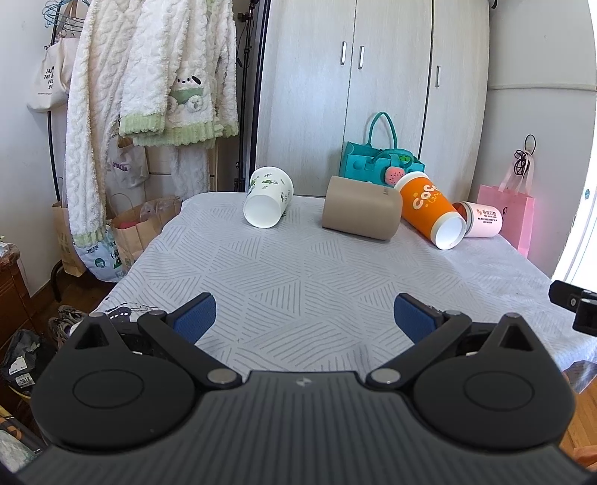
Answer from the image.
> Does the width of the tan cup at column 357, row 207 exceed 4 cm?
Yes.
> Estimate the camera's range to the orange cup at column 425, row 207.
Around 40.2 cm.
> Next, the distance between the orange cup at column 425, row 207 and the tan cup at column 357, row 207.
Around 12.4 cm.
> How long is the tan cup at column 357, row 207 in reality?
Around 10.5 cm.
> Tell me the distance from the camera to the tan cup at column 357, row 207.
Around 36.7 cm.
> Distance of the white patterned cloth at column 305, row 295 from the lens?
Around 26.0 cm.
